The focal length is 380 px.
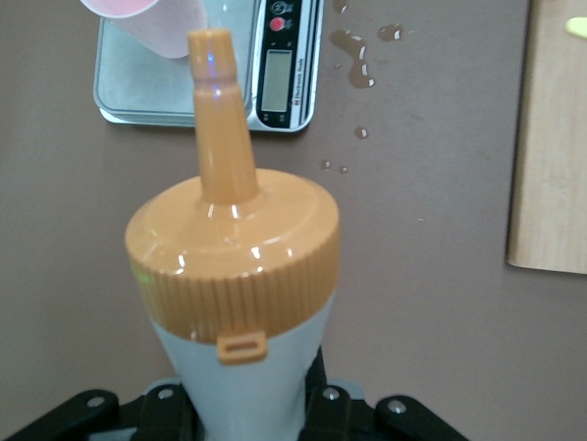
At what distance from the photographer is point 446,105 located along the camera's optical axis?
1.101 feet

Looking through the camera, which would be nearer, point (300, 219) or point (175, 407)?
point (300, 219)

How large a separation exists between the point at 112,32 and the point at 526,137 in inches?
14.56

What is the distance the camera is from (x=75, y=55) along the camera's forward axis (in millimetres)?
387

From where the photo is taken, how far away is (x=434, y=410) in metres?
0.330

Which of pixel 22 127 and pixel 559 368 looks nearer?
pixel 559 368

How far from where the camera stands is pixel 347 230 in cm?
34.5

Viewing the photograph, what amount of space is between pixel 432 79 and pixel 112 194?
1.059 ft

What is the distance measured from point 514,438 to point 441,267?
15.7 centimetres

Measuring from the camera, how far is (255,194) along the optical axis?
9.1 centimetres

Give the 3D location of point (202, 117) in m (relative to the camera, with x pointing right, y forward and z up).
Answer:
(-0.019, 0.081, 0.022)

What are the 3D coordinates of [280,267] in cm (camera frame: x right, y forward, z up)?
(-0.3, 7.7, -1.0)

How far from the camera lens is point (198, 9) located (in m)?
0.298

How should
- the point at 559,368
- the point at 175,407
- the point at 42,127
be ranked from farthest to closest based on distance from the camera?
the point at 42,127 → the point at 559,368 → the point at 175,407

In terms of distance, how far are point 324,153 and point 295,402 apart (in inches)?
10.50

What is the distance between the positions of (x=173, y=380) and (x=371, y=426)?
0.064m

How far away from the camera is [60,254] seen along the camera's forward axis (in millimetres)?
383

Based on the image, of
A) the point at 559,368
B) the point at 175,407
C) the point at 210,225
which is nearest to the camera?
the point at 210,225

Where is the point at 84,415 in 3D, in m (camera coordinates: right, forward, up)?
(-0.057, 0.102, -0.054)

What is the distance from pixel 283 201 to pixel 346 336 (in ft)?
0.912

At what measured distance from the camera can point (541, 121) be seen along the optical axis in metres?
0.309

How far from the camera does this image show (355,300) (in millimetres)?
342
